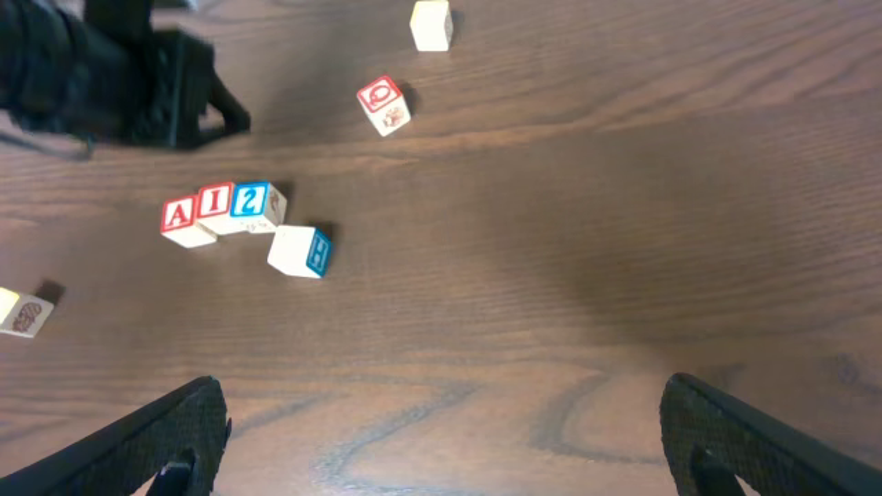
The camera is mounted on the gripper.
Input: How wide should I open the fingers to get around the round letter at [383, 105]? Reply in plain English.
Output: 3.4 centimeters, roughly.
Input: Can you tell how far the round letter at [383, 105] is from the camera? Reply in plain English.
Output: Estimated at 35.7 centimeters.
